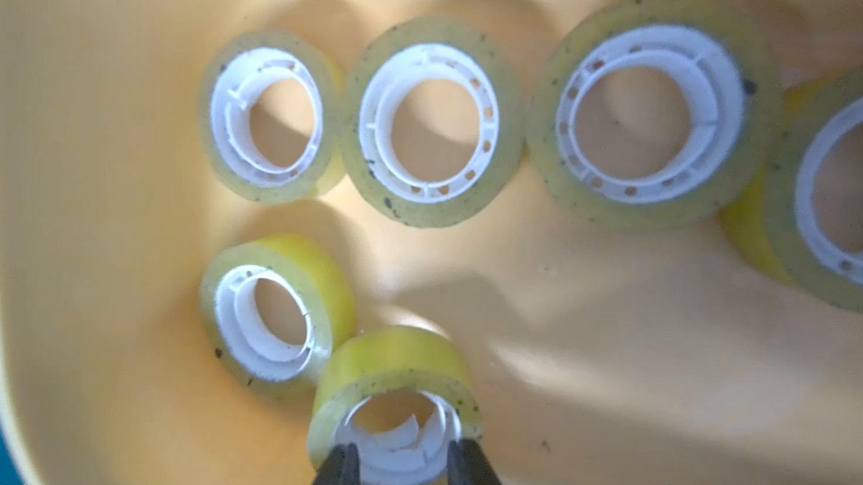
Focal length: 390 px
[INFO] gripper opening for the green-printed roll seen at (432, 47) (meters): 0.042
